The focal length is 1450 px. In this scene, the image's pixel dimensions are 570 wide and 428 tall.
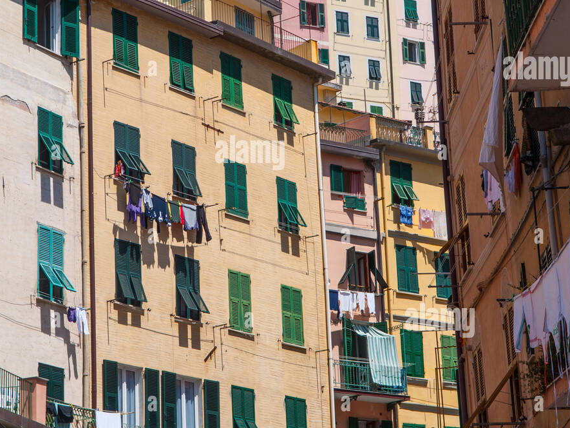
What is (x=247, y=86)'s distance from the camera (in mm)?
43509

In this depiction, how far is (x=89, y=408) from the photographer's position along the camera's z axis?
3416 centimetres

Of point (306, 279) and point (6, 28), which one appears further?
point (306, 279)

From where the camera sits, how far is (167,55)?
40940mm

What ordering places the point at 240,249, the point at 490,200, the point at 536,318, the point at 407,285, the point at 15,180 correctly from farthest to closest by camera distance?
the point at 407,285 → the point at 240,249 → the point at 15,180 → the point at 490,200 → the point at 536,318

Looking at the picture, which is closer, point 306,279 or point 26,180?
point 26,180

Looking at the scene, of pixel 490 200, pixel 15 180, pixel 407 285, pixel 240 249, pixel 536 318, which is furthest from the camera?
pixel 407 285

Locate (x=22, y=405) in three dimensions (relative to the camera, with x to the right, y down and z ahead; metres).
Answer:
(-5.52, 4.03, 30.48)

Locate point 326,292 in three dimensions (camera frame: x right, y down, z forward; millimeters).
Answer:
(1260, 2357, 43853)

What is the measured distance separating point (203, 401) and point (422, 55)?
123 ft

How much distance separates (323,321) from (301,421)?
343cm

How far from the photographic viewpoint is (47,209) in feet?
116

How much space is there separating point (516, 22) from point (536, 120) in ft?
4.50

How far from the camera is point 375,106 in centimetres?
6884

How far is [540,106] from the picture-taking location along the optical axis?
72.2 ft

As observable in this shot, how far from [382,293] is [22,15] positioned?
17.5m

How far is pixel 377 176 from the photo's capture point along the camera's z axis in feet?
167

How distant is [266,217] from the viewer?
4239cm

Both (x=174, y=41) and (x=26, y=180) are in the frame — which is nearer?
(x=26, y=180)

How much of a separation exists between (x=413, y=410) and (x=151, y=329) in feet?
44.5

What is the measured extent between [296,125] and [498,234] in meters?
18.9

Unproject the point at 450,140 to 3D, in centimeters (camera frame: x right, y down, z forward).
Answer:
(360, -161, 3166)

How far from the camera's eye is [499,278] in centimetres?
2690
